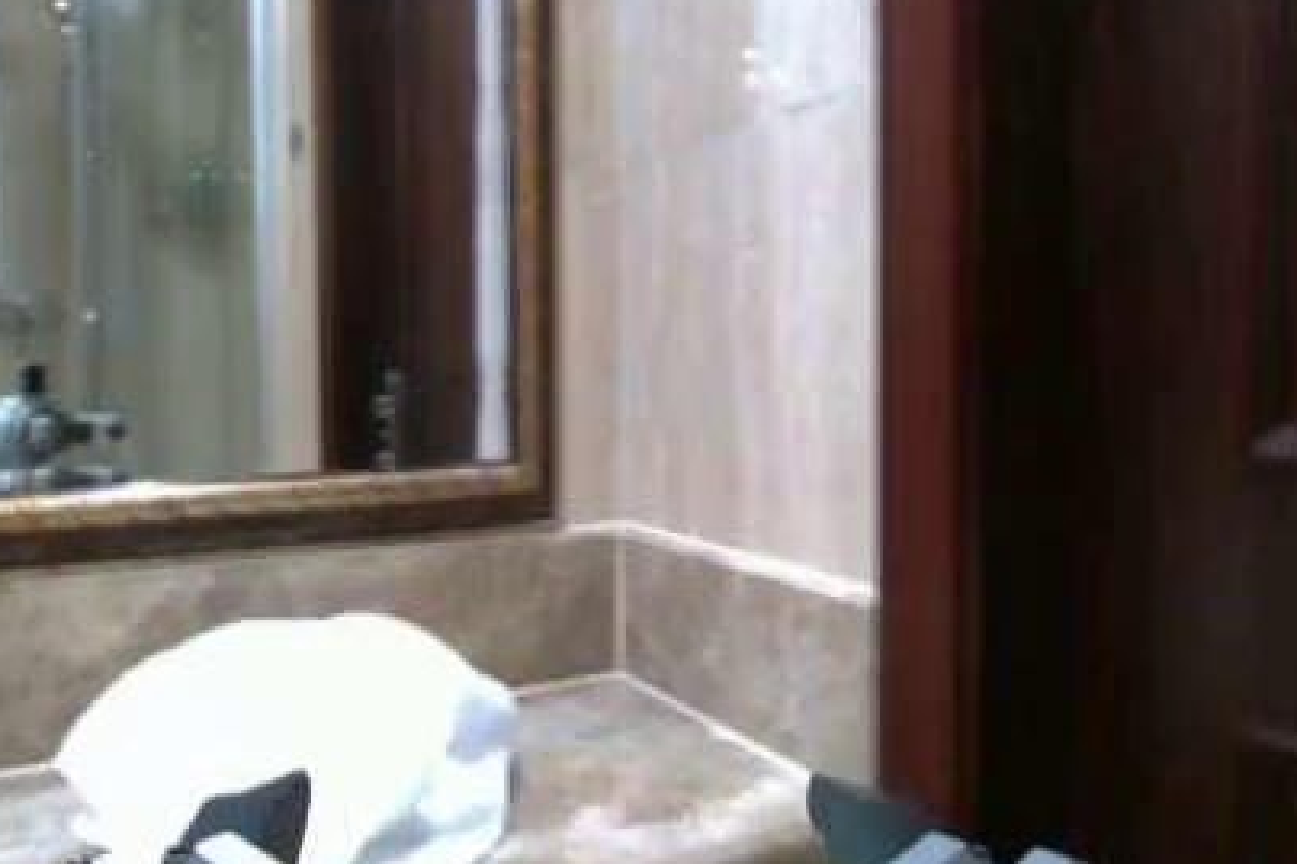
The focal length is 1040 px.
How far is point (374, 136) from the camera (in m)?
1.811
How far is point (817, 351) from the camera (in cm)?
80.0
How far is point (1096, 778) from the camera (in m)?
0.703
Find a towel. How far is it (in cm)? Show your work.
Position in the image: (364, 701)
Opposite edges: (100, 697), (506, 795)
Size in the image = sqrt((506 - 100)^2 + (795 - 697)^2) = 418 px
Real size ≈ 26.7 cm
Distance = focal length * real size / size in the image = 1040 * 26.7 / 418 = 66.4 cm
